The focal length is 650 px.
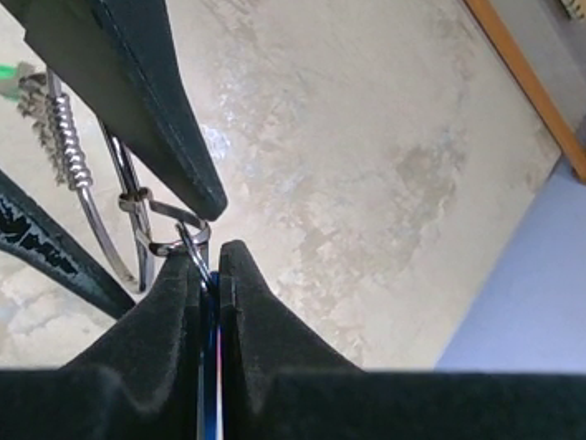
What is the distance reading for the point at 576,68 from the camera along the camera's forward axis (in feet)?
2.48

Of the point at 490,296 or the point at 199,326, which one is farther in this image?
the point at 490,296

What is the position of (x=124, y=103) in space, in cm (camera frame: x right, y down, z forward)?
(-3.3, -2.3, 12.6)

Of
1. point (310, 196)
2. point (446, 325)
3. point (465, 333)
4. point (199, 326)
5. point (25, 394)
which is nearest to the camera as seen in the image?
point (25, 394)

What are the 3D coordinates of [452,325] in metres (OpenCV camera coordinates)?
(0.164, 0.109, 0.710)

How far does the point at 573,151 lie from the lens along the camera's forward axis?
761 millimetres

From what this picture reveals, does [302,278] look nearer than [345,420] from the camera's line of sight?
No

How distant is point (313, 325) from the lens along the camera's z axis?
602mm

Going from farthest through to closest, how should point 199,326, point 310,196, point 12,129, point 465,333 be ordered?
point 465,333 → point 310,196 → point 12,129 → point 199,326

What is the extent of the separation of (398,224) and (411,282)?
0.209 feet

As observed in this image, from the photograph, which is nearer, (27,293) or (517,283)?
(27,293)

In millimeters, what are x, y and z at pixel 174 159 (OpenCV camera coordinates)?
(-25, -13, 134)

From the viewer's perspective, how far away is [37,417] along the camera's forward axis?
0.105ft

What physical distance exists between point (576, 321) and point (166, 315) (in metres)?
0.68

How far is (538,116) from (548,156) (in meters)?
0.05

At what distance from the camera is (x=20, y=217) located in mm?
107

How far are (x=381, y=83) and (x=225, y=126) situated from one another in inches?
6.50

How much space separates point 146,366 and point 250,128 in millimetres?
462

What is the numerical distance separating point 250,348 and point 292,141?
0.48 m

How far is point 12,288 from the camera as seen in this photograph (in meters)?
0.44

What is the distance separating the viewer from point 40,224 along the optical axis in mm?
112

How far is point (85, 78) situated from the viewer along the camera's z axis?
0.13m

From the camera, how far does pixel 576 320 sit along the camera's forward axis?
0.70 metres
